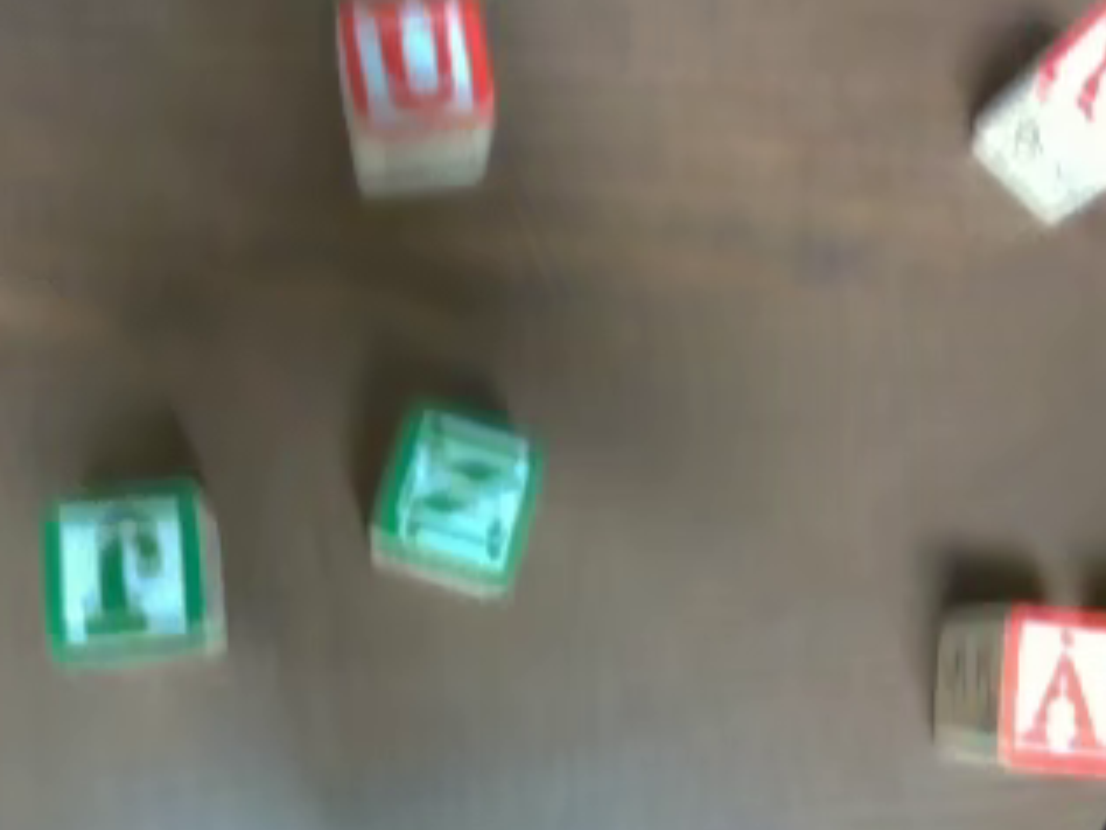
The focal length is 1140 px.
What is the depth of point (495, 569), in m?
0.23
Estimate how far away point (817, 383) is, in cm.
27.5
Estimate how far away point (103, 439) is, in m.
0.25
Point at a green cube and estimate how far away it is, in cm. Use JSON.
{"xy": [456, 502], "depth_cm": 22.9}
